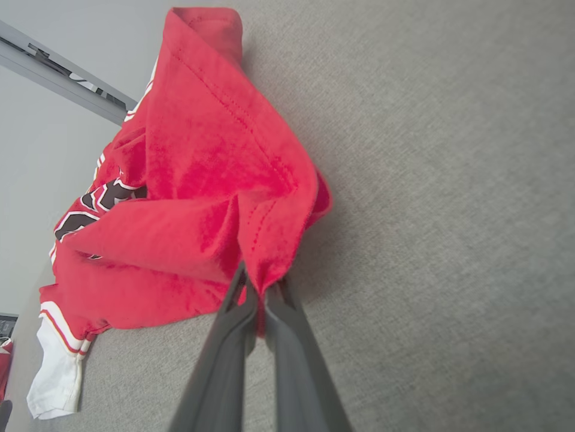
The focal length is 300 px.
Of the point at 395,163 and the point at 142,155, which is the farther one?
the point at 142,155

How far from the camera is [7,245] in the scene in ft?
2.413

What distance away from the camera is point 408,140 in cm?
12.3

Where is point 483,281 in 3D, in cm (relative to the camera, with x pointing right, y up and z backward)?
(6.1, -2.0, -9.8)

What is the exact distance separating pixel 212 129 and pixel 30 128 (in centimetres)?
65.1

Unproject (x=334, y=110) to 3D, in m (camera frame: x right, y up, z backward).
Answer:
(0.023, 0.053, -0.150)

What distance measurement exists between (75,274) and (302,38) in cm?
24.6

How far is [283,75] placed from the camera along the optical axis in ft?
0.595

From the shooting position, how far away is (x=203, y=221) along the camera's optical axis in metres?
0.136

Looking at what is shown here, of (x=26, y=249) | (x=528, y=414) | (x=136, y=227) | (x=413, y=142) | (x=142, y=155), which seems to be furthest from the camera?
(x=26, y=249)

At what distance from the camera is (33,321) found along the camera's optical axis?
1.251 ft

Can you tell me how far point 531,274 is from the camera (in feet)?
0.298

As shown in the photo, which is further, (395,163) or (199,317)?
(199,317)

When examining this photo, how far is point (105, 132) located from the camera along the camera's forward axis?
2.041 feet

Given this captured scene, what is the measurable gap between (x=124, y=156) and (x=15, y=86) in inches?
21.11

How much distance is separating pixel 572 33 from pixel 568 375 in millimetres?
101

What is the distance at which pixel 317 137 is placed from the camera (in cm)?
15.3

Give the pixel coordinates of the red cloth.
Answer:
(210, 198)
